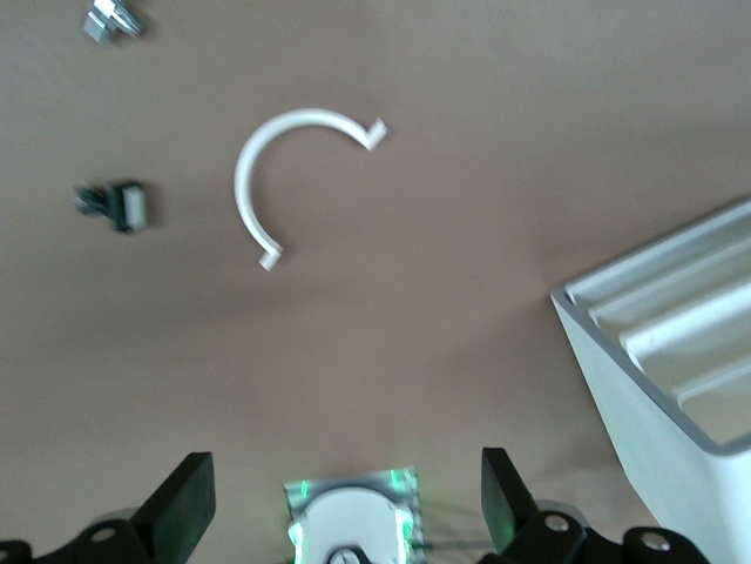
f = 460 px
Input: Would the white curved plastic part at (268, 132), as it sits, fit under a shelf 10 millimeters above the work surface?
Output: no
